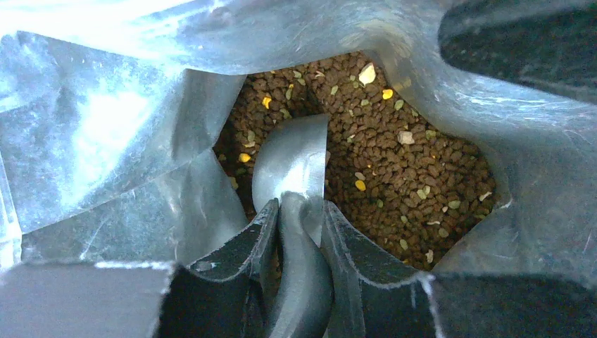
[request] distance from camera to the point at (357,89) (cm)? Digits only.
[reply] 23.6
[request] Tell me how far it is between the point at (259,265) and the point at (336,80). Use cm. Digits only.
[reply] 18.7
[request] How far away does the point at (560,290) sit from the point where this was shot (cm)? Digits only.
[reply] 3.3
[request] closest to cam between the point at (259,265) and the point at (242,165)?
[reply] point at (259,265)
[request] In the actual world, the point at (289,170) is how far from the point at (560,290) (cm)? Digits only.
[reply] 12.6
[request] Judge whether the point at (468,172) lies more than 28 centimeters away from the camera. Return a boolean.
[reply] False
